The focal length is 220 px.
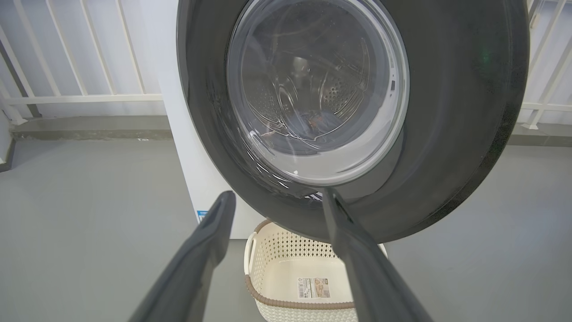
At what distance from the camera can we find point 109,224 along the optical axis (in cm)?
71.0

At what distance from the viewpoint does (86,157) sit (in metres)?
1.100

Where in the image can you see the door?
(447,134)

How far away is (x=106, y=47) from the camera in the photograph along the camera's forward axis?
1.048 meters

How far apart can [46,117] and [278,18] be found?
175.9 cm

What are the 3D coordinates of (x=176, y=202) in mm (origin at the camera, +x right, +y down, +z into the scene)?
(-395, 168, 799)

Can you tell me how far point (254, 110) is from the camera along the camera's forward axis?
45.5 cm

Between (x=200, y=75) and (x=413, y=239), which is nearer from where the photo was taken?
(x=200, y=75)

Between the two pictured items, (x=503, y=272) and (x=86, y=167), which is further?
(x=86, y=167)

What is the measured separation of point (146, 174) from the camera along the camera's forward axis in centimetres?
95.3

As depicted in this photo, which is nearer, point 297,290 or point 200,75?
point 200,75

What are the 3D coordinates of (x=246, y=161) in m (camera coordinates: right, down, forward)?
(-0.081, 0.010, 0.461)

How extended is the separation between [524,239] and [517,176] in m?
0.452

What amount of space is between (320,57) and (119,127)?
48.86 inches

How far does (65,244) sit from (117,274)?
246 millimetres

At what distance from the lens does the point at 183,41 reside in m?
0.348

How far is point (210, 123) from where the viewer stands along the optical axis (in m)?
0.422

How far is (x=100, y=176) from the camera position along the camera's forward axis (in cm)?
93.6
